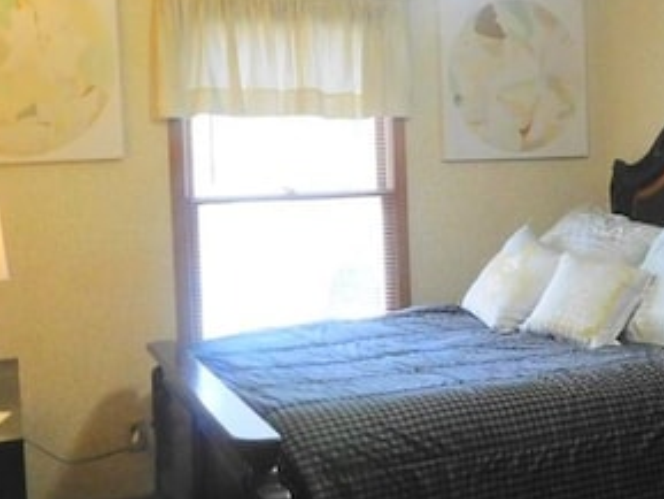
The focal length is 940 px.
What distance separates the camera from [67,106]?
12.4ft

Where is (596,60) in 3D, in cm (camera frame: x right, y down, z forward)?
(130, -93, 448)

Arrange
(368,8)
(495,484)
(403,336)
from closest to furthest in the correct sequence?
(495,484) < (403,336) < (368,8)

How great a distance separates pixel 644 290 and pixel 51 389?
2323mm

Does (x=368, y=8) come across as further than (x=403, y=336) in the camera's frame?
Yes

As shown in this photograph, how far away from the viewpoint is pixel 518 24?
14.2ft

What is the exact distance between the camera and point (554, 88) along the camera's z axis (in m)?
4.41

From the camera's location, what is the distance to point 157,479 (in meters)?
3.59

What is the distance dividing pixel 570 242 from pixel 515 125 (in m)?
0.80

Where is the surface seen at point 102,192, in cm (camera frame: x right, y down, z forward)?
(-92, -24, 388)

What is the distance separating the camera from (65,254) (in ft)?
12.7

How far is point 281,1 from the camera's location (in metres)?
3.95

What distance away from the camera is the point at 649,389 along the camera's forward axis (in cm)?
263

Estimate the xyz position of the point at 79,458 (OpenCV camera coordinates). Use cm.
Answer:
(-100, 83, 392)

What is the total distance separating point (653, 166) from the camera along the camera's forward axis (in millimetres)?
3996

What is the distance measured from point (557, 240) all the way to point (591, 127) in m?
0.92

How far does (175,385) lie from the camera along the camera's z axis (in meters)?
3.02

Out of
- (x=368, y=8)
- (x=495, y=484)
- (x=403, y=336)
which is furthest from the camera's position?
(x=368, y=8)

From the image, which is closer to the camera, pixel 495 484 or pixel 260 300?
pixel 495 484

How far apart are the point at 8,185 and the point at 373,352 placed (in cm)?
163

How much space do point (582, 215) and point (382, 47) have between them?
3.74ft

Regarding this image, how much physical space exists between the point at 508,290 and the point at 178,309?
1.38m

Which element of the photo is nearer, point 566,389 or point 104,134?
point 566,389
